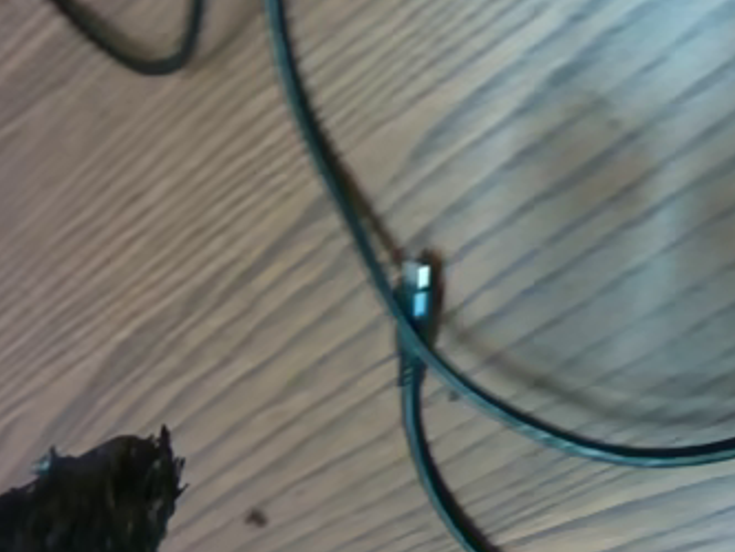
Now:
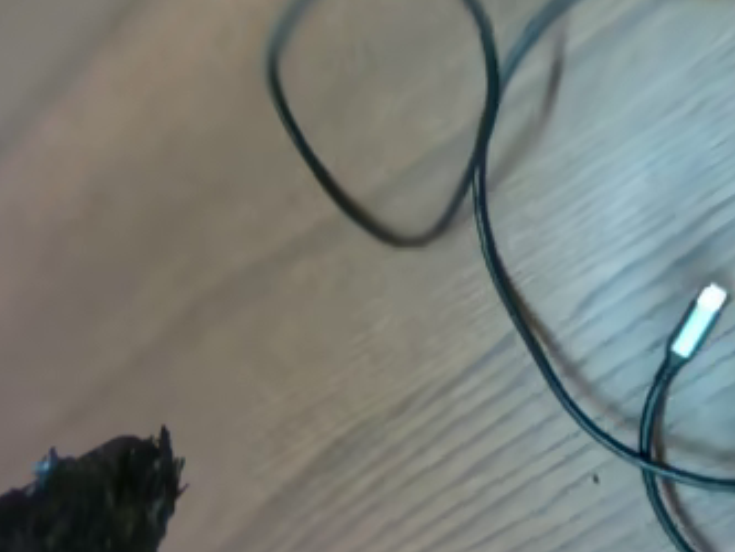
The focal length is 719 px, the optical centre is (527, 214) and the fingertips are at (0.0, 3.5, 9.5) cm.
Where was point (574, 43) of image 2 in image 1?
out of view
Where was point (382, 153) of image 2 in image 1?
out of view
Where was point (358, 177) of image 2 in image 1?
out of view
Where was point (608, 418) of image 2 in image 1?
[455, 335]
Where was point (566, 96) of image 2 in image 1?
out of view
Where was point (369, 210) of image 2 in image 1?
[108, 20]
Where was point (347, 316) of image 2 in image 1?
[107, 179]
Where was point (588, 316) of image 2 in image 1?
[427, 168]
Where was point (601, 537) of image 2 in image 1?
[465, 472]
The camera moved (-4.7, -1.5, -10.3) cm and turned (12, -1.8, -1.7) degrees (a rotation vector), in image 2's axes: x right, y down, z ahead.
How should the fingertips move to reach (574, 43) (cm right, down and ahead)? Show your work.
Match in image 1: out of view, so can't triangulate
Depth ≈ 29.7 cm
Right of the camera = (x − centre x) × depth / focal length = (574 − 527) × 29.7 / 719 = 1.9 cm
Down from the camera = (y − centre y) × depth / focal length = (43 − 214) × 29.7 / 719 = -7.1 cm
Offset = (right, down, depth) − fingertips = (1.9, -7.1, 29.7) − (0.0, 3.5, 9.5) = (1.9, -10.6, 20.2) cm
Would closing now pinch that exact spot? no
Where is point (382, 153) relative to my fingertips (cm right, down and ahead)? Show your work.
Match in image 1: out of view, so can't triangulate
Depth ≈ 33.1 cm
Right of the camera = (x − centre x) × depth / focal length = (382 − 527) × 33.1 / 719 = -6.7 cm
Down from the camera = (y − centre y) × depth / focal length = (153 − 214) × 33.1 / 719 = -2.8 cm
Offset = (right, down, depth) − fingertips = (-6.7, -2.8, 33.1) − (0.0, 3.5, 9.5) = (-6.7, -6.3, 23.6) cm
Would closing now pinch that exact spot? no
